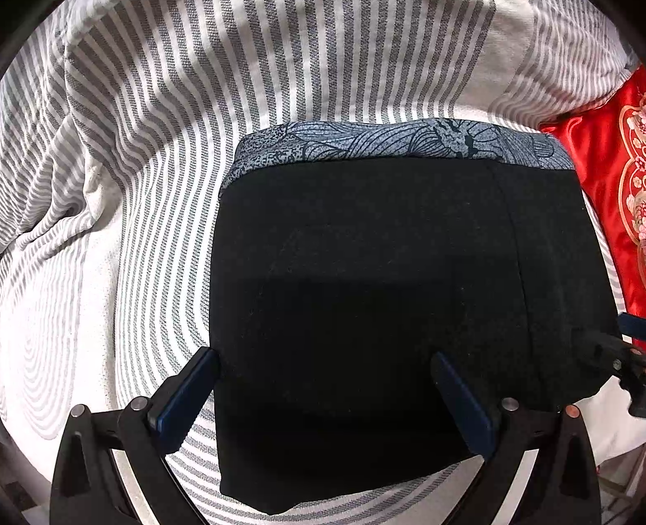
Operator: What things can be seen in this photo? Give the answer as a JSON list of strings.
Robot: ["folded black cloth item with a patterned blue-grey band", "grey-and-white striped fabric", "shiny red fabric with an embroidered design", "black gripper jaws with dark blue pads"]
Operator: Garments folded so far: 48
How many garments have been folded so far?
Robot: So far, 48 garments have been folded.
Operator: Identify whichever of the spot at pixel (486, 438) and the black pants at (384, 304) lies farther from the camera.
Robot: The black pants at (384, 304).
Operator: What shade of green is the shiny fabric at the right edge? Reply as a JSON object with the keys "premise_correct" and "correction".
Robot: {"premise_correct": false, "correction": "The shiny fabric at the right edge is red, not green."}
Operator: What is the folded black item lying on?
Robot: The striped fabric
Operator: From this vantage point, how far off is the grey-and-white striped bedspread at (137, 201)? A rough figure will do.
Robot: 23 centimetres.
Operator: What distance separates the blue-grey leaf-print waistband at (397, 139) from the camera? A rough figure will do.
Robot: 12 centimetres.
